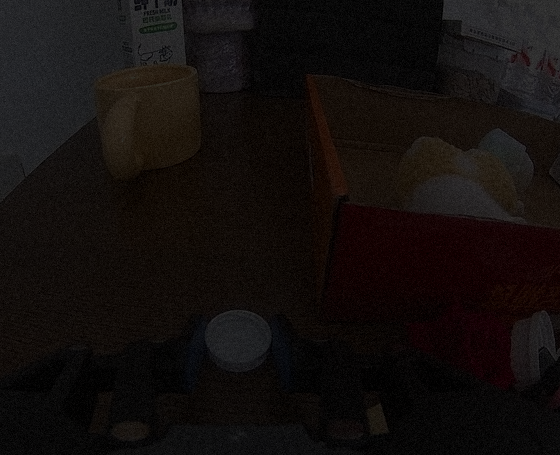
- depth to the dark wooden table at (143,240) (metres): 0.22
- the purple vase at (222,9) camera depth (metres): 0.42
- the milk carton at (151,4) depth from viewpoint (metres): 0.37
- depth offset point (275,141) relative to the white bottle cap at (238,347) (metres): 0.22
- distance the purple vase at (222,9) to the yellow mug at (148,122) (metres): 0.26
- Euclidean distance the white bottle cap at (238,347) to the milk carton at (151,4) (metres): 0.42
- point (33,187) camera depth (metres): 0.27
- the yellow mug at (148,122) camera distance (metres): 0.27
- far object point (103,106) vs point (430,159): point (103,106)
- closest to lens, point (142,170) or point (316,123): point (316,123)
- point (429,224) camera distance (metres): 0.14
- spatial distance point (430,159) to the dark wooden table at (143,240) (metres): 0.19
